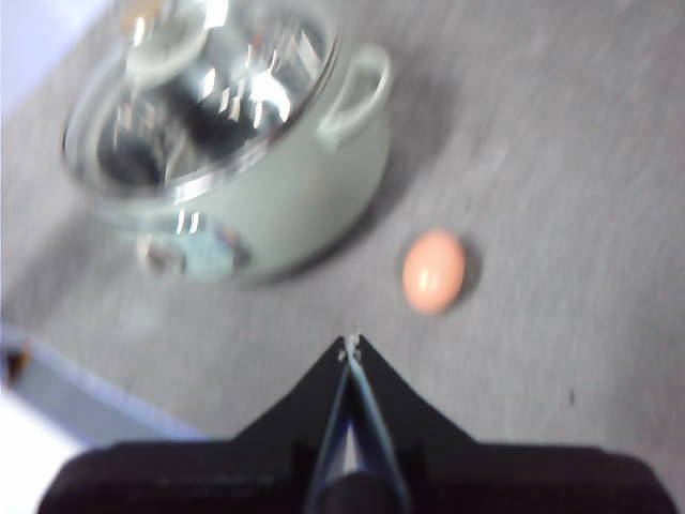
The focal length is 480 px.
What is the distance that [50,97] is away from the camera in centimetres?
75.2

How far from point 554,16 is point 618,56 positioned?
0.083 meters

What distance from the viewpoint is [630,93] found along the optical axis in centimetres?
38.8

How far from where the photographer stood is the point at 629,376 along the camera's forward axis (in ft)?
0.960

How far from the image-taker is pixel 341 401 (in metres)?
0.101

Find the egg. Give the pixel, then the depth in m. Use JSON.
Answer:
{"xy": [434, 270], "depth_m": 0.332}

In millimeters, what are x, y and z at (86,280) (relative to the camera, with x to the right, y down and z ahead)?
(-279, 26, 510)

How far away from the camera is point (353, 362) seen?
111 mm

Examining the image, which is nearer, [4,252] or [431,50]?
[431,50]

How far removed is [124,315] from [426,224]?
11.82 inches

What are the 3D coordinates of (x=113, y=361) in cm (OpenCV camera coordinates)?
(-21.6, 9.7, 44.2)

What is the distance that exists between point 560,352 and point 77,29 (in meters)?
0.952

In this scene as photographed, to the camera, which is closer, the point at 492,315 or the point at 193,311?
the point at 492,315

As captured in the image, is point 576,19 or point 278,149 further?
point 576,19

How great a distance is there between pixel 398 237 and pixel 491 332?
0.111 m

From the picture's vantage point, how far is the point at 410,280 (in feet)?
1.122

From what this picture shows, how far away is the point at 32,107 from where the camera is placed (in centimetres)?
75.9

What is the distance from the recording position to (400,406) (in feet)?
0.299
